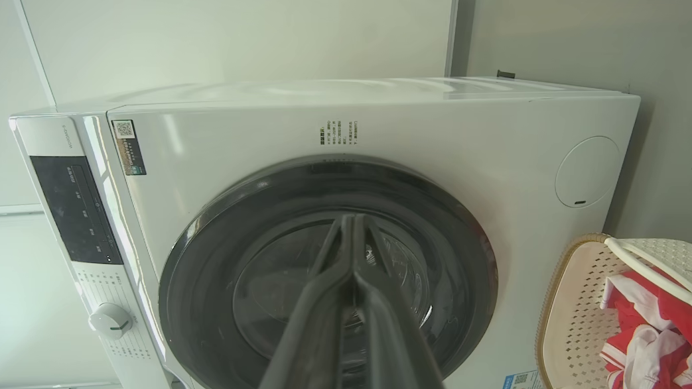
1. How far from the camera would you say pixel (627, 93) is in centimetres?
around 43 cm
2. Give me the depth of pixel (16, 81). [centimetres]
around 97 cm
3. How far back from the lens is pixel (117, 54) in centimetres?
around 95 cm
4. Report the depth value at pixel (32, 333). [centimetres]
around 159 cm
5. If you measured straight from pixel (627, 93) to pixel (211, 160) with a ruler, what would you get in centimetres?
around 56 cm
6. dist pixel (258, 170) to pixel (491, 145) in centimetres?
around 30 cm
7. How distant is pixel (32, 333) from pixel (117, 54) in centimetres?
around 153 cm
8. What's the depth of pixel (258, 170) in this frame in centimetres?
around 41 cm
